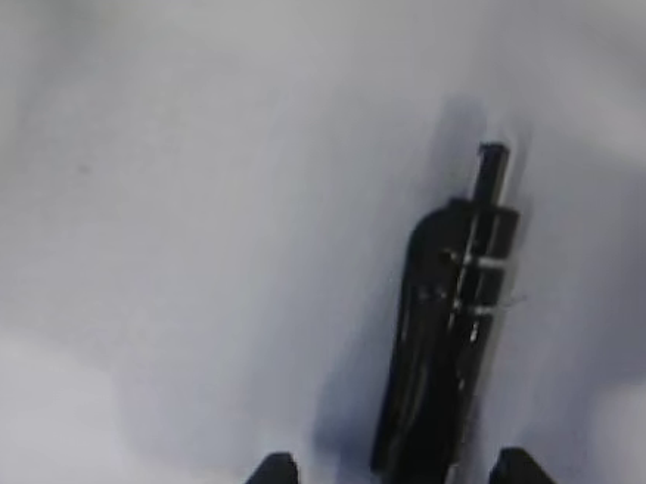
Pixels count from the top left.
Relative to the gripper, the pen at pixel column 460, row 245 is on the right.
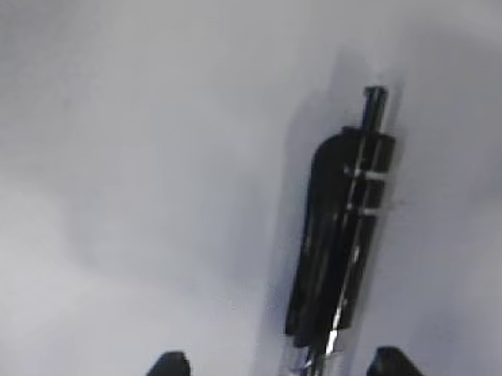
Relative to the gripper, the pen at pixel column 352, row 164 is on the right.
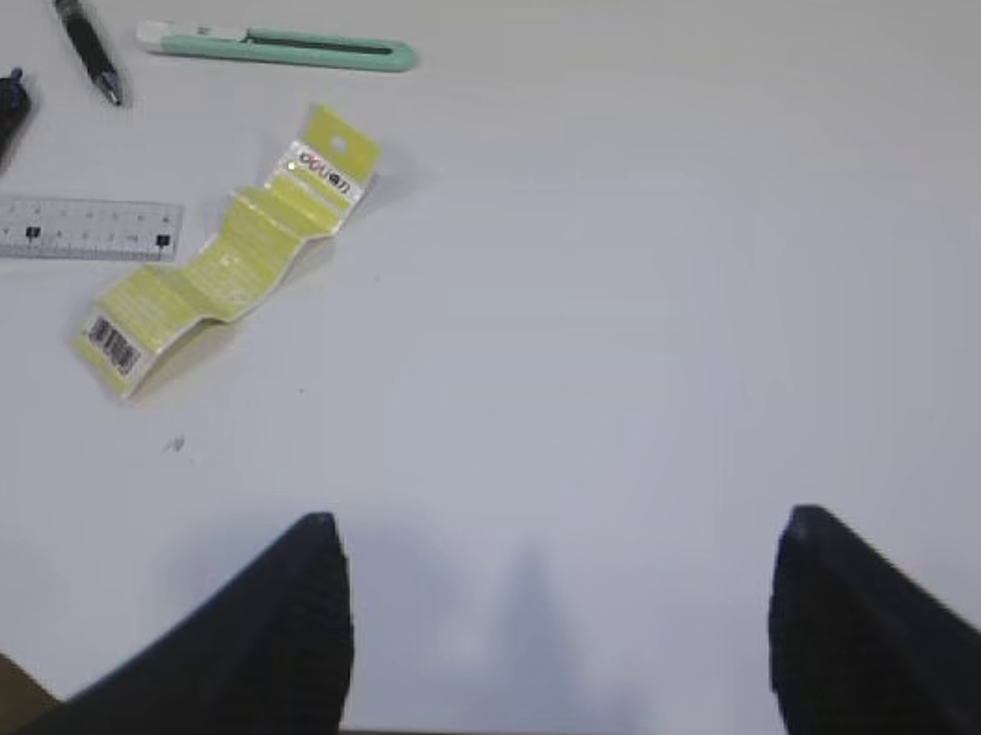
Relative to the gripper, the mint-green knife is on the left.
